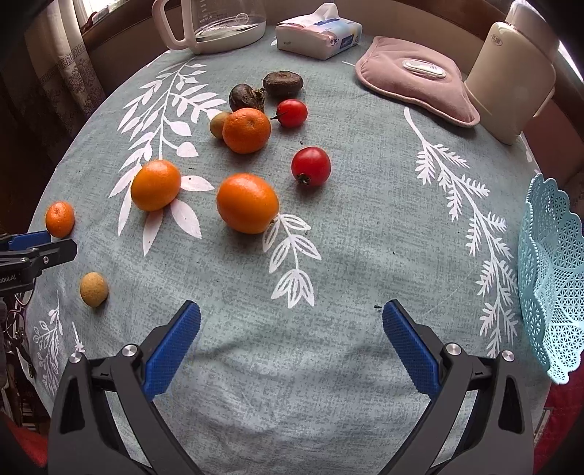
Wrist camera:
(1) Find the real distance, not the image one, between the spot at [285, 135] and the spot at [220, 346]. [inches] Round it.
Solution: 7 in
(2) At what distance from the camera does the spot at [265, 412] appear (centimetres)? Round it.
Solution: 11 cm
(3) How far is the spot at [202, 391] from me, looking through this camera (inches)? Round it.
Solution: 4 in
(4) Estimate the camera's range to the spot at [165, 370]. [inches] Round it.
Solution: 3 in
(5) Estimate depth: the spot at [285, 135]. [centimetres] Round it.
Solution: 19 cm
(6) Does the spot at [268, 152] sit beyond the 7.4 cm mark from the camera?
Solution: yes
